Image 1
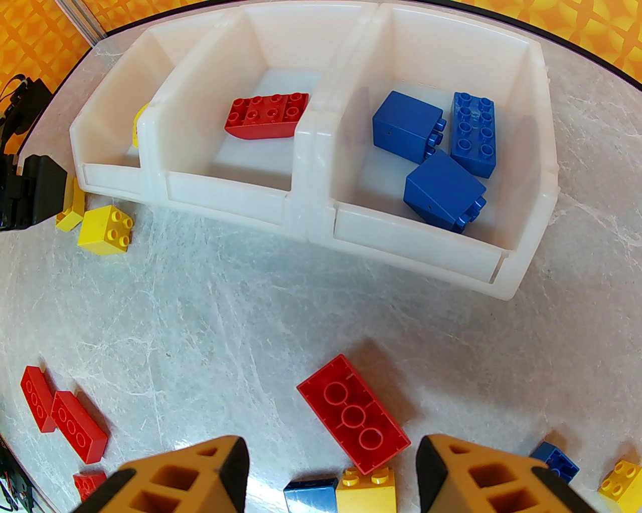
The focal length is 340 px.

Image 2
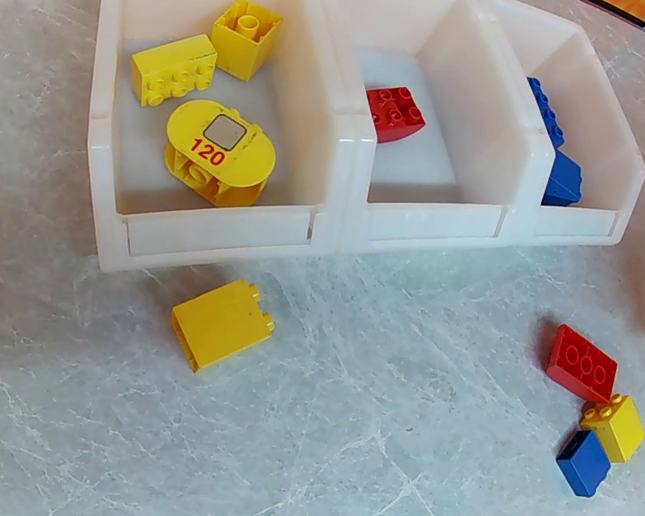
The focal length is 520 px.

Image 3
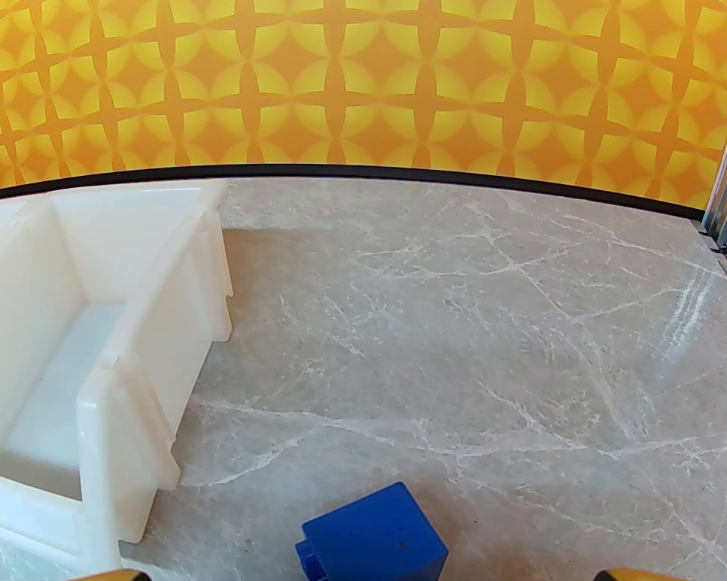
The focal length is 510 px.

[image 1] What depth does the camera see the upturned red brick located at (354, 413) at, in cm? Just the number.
17.2
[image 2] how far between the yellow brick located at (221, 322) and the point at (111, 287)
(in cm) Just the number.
6.9
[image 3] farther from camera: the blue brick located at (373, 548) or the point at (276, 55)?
point at (276, 55)
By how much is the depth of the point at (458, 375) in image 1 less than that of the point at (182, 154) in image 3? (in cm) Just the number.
26.9
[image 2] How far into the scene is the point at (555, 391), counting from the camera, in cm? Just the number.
32.4
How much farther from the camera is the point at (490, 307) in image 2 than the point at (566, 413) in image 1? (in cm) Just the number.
16.3
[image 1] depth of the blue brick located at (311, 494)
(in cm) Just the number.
16.6
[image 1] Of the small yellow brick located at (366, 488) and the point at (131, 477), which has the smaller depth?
point at (131, 477)
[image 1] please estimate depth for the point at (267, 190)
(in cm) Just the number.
18.5
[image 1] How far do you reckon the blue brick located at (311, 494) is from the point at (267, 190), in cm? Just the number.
17.9
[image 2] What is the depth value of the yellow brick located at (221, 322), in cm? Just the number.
23.8
